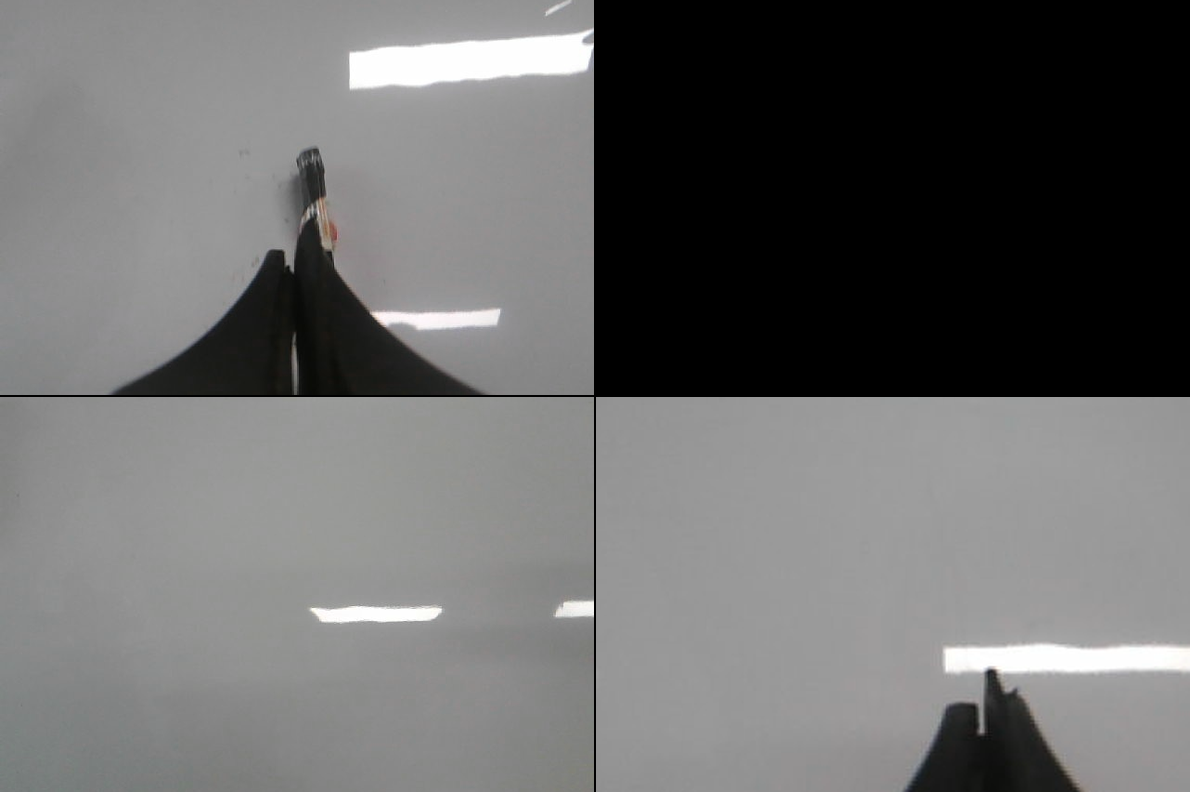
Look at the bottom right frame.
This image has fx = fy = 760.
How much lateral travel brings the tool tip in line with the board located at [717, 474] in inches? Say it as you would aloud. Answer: left by five inches
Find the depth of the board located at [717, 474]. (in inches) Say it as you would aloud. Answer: fourteen inches
